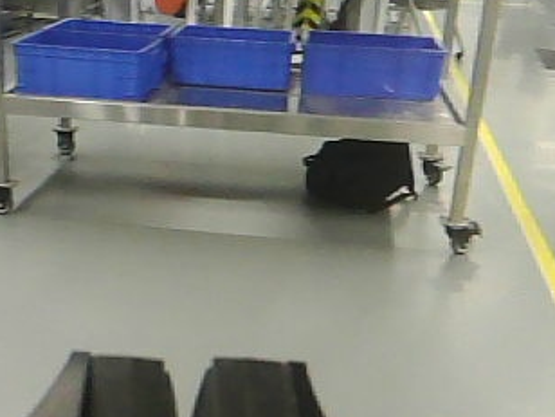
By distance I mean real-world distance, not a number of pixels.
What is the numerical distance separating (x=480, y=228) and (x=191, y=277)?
2.887 feet

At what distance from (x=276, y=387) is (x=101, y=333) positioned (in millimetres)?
1982

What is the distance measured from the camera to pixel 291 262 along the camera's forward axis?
2538 millimetres

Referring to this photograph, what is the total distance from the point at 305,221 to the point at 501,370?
0.929 m

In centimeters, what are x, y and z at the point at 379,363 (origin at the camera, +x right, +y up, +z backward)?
(22.8, -34.9, -204.6)

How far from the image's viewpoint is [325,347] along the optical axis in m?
2.092

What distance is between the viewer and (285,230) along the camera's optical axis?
9.071 ft

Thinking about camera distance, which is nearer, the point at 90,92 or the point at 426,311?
the point at 426,311

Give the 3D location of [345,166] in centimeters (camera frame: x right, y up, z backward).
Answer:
(22.3, 13.7, -298.6)

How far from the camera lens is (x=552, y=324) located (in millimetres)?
2340

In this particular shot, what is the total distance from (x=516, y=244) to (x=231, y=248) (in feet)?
2.907

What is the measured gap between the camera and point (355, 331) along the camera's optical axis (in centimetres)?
217.9

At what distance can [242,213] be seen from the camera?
112.84 inches

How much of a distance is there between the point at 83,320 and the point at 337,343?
0.601m

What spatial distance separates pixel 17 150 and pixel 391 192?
137.7 cm

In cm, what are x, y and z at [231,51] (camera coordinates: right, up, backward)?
(-14.6, 51.1, -290.9)

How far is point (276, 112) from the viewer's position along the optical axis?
259.7cm

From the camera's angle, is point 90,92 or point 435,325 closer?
point 435,325

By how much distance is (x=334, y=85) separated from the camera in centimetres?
291.9

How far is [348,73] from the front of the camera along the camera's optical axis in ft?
9.538

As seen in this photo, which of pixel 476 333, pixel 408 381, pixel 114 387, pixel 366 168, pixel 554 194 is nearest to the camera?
pixel 114 387

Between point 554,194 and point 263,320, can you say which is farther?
point 554,194

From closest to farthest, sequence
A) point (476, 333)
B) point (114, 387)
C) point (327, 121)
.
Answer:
1. point (114, 387)
2. point (476, 333)
3. point (327, 121)
